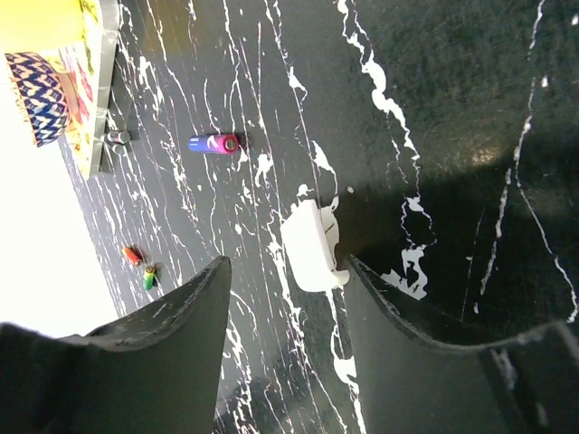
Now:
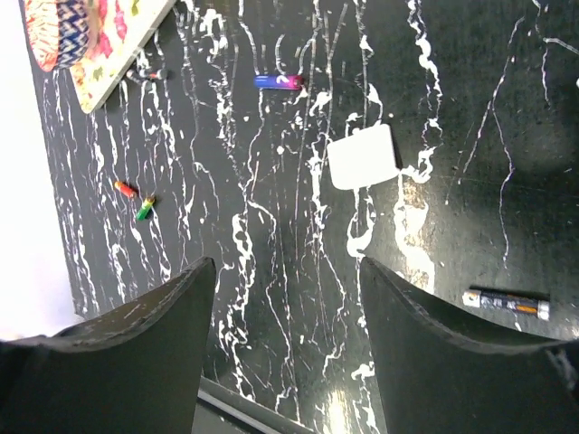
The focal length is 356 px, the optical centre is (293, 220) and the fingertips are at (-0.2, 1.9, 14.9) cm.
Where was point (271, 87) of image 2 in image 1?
[206, 151]
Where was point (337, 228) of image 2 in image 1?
[319, 340]
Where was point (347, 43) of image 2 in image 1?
[274, 82]
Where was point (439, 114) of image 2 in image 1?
[420, 190]
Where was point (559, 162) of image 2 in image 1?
out of view
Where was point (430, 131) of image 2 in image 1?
[412, 219]
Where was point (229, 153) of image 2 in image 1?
[195, 227]
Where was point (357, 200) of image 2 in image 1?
[334, 309]
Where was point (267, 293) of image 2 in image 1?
[266, 396]
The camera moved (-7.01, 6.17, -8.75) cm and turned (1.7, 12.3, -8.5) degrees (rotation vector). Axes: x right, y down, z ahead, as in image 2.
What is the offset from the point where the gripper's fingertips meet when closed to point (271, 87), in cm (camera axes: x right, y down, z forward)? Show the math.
Match in image 1: (206, 151)
Lens distortion: small
With the camera's turn undone = (206, 151) rotated by (-1.7, -12.3, 8.5) degrees = (132, 138)
Parallax in x = 132 - 271 = -139 px
Pixels from centre = 132 - 293 = -161 px
Depth = (focal length · move right - pixels from centre · move ahead) / parallax = (356 · (-7.01) - (-161) · (-8.75)) / (-139) = (-2495.56 - 1408.75) / (-139) = -3904.31 / (-139) = 28.1 cm
Right of the camera = (x - centre x) · depth / focal length = (271 - 293) · 28.1 / 356 = -1.7 cm
Down from the camera = (y - centre y) · depth / focal length = (87 - 220) · 28.1 / 356 = -10.5 cm
From the fingertips = (right, down, depth) - fingertips = (-1.7, -10.5, 28.1) - (-0.2, 1.9, 14.9) = (-1.5, -12.4, 13.2) cm
If I closed now, would that point be between the fingertips? no
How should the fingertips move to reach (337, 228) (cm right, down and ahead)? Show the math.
Match in image 1: (319, 340)
Lens distortion: small
With the camera's turn undone = (319, 340) rotated by (-1.7, -12.3, 8.5) degrees = (223, 350)
Parallax in y = 350 - 228 = 122 px
Pixels from centre = 350 - 220 = 130 px
Depth = (focal length · move down - pixels from centre · move ahead) / parallax = (356 · 6.17 - 130 · (-8.75)) / 122 = (2196.52 - (-1137.5)) / 122 = 3334.02 / 122 = 27.3 cm
Right of the camera = (x - centre x) · depth / focal length = (337 - 293) · 27.3 / 356 = 3.4 cm
Down from the camera = (y - centre y) · depth / focal length = (228 - 220) · 27.3 / 356 = 0.6 cm
From the fingertips = (right, down, depth) - fingertips = (3.4, 0.6, 27.3) - (-0.2, 1.9, 14.9) = (3.6, -1.3, 12.4) cm
If I closed now, would that point be between the fingertips? no
